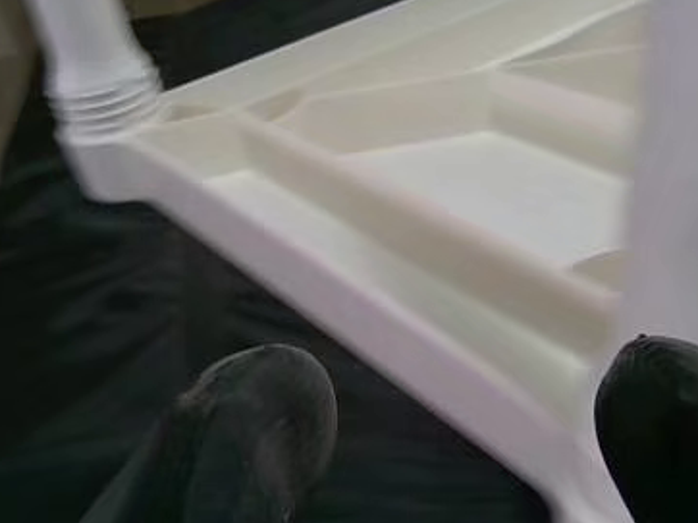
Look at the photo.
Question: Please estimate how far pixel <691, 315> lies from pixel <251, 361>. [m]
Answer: About 0.100 metres

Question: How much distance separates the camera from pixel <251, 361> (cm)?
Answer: About 9.2 centimetres

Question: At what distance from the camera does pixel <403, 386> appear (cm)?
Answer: About 25.8 centimetres

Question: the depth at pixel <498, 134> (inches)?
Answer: About 14.8 inches

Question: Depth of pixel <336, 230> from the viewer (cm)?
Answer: About 31.5 centimetres

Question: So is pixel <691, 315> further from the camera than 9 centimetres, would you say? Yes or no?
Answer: Yes

